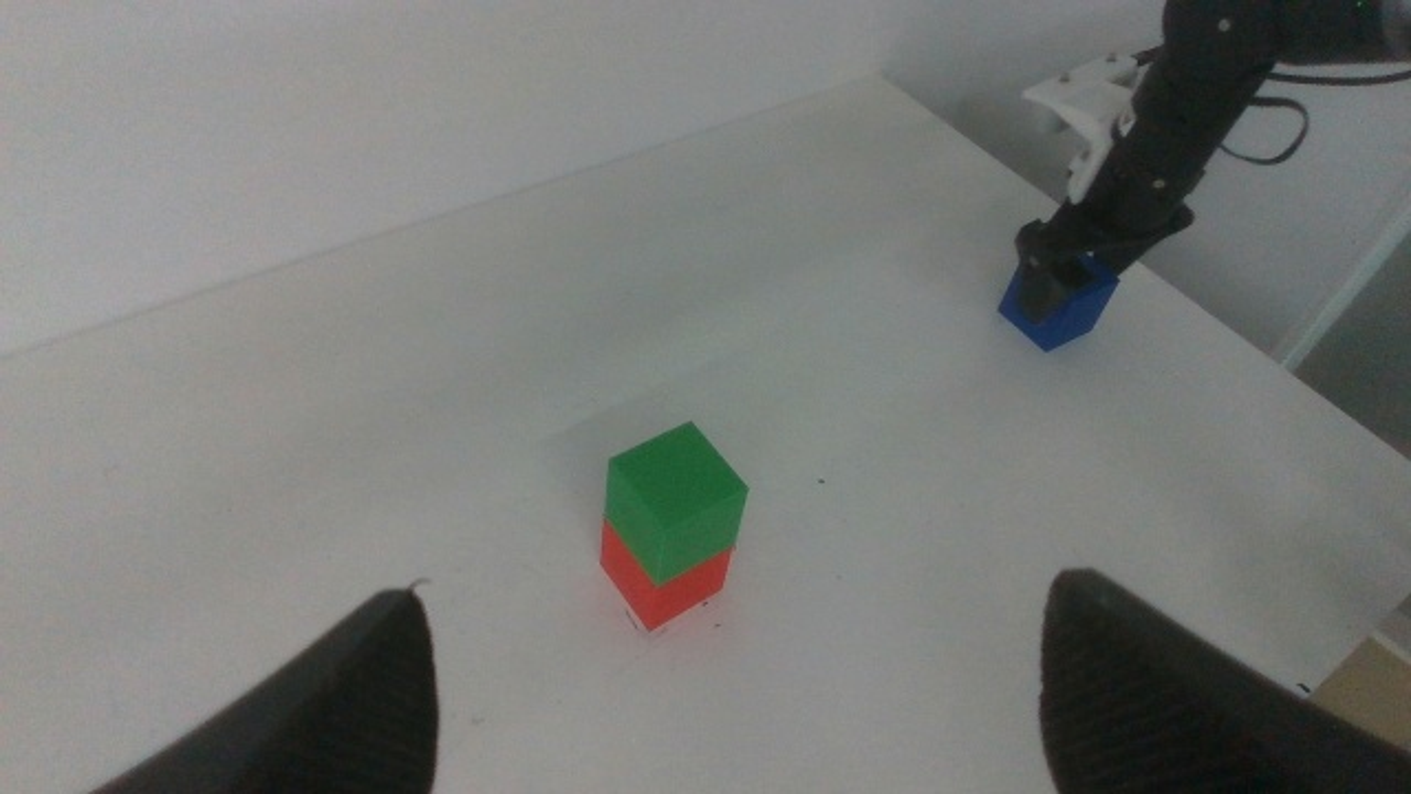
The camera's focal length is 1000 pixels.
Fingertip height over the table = 379 mm
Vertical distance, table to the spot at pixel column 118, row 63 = 163 mm
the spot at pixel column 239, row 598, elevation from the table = 0 mm
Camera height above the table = 488 mm
